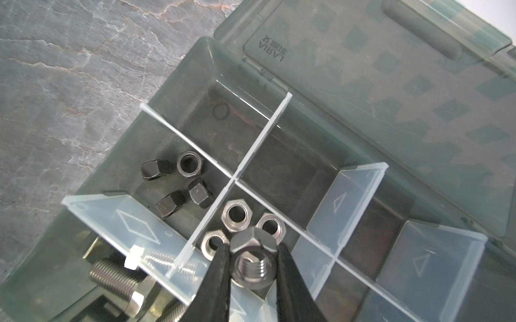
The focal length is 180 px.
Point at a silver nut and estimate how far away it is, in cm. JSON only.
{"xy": [237, 212], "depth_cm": 15.8}
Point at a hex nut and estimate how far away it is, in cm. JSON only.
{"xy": [158, 168], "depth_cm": 14.0}
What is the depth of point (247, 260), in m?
0.090
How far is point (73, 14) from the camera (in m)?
0.180
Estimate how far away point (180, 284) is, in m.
0.102
